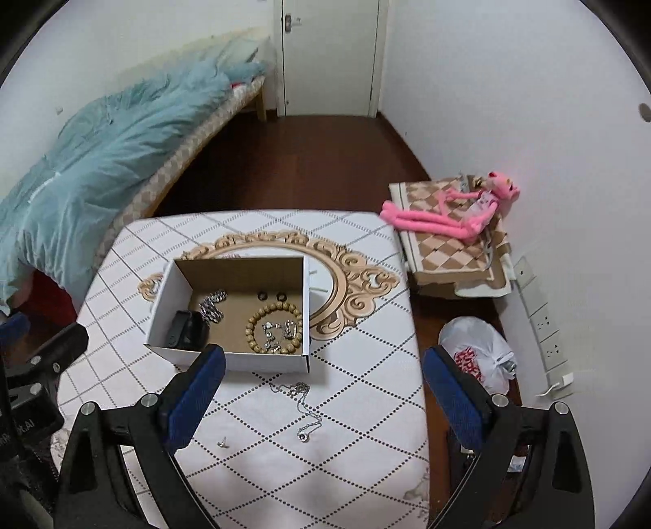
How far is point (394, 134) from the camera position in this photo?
5.497ft

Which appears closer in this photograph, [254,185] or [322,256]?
[322,256]

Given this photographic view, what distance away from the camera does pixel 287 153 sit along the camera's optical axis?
4.915ft

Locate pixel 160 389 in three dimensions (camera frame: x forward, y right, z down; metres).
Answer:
(0.247, -0.208, 0.144)

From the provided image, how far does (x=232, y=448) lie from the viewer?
21.7 cm

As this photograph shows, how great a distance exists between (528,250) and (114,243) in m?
1.077

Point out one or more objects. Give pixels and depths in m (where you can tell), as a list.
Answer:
- shallow white cardboard box (244, 362): 0.239 m
- thin silver chain necklace (301, 406)
- diamond-patterned tablecloth (366, 407): 0.253 m

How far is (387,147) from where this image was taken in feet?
5.350

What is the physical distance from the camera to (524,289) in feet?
1.932

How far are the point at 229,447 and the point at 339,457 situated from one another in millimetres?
121

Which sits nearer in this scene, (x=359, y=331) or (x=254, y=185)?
(x=359, y=331)

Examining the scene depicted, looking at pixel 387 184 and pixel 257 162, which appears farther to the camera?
pixel 257 162

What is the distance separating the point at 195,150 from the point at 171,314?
29.38 inches

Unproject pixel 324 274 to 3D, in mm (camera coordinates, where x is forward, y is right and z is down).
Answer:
(362, 2, -3)

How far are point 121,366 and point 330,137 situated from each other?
73.70 inches

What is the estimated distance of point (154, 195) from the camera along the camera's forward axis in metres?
0.558

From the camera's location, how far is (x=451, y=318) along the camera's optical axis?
0.802m

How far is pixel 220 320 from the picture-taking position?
1.021 feet
